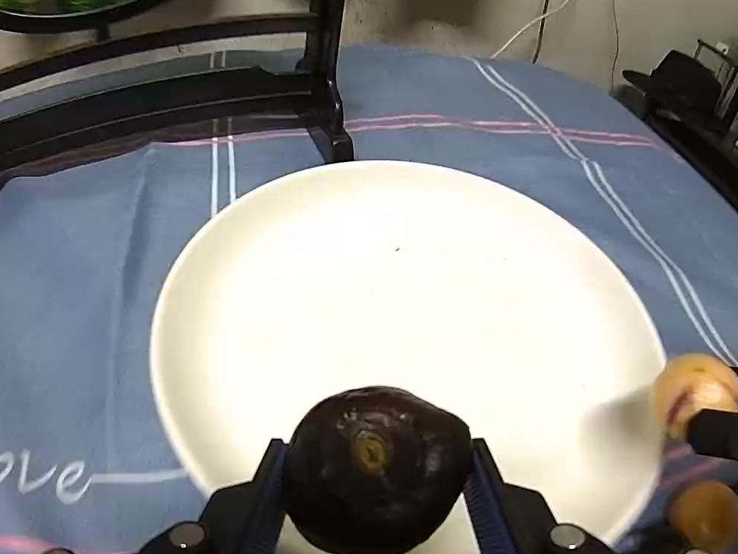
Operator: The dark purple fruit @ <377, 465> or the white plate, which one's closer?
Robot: the dark purple fruit
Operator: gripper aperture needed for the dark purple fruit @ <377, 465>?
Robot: 1.7 inches
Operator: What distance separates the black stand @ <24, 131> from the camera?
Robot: 10.3 inches
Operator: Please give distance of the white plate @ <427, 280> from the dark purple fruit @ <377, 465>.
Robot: 6.8 inches
